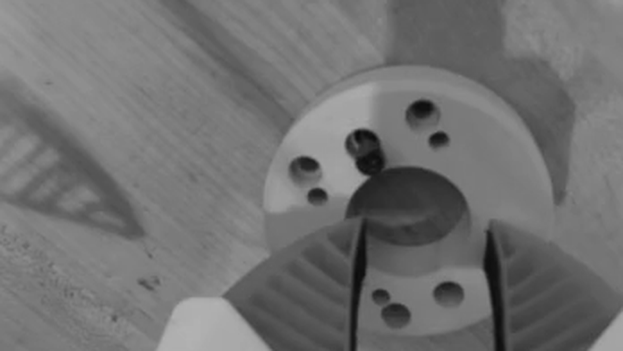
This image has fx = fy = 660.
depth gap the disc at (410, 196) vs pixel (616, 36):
0.03 metres
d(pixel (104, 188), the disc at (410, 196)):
0.10 metres
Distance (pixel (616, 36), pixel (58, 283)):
0.21 metres
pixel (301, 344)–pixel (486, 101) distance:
0.09 metres
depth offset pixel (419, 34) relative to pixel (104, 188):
-0.04 metres
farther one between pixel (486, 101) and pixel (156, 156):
pixel (156, 156)
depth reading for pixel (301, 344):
0.13 metres
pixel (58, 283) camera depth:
0.25 metres
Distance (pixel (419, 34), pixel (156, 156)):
0.09 metres
